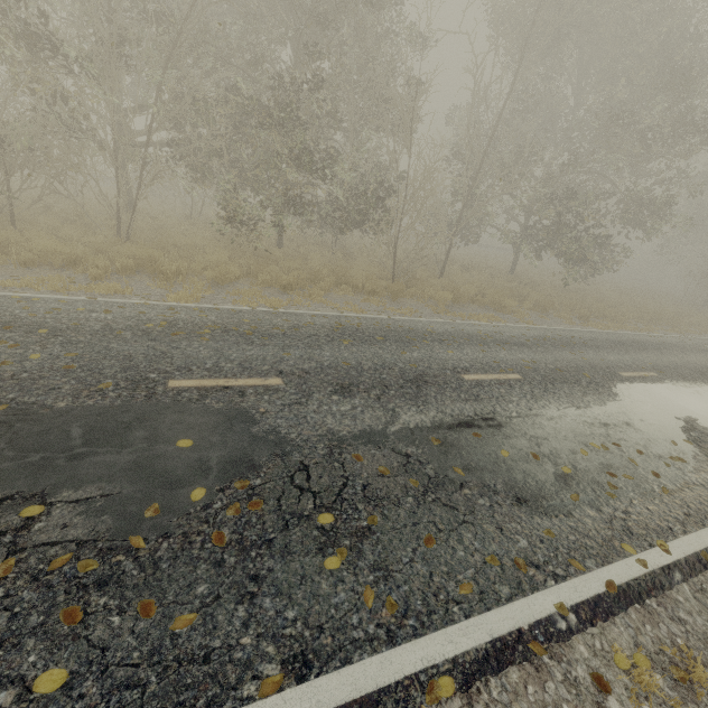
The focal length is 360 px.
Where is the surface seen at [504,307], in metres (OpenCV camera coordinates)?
(6.17, -1.90, 14.63)

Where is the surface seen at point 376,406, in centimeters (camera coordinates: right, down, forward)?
(34, 76, 526)

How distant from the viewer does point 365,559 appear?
3.08 metres

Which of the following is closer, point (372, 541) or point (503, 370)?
point (372, 541)

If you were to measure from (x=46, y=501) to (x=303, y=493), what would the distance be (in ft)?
6.93

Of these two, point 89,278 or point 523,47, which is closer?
point 89,278

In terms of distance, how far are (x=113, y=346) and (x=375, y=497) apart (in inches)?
175

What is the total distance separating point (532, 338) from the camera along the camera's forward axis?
10.5m

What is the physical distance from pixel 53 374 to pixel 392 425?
4326 millimetres

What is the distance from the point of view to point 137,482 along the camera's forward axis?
3281 mm

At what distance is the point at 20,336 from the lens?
5127 mm

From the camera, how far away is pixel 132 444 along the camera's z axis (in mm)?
3670

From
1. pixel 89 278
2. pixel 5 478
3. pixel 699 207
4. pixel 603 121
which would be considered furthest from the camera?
pixel 699 207

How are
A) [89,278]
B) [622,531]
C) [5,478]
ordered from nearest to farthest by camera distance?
[5,478] → [622,531] → [89,278]

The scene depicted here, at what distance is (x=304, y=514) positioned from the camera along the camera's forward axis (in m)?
3.34

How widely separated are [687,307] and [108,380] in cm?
3458

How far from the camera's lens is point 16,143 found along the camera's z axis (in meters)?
9.85

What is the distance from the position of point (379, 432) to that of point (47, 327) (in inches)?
209

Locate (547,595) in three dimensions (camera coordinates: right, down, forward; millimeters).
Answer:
(1702, 2123, 3152)

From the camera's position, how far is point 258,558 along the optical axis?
2.89m

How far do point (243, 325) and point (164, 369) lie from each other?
7.62 ft

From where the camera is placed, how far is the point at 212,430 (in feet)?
13.4

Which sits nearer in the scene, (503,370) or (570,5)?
(503,370)
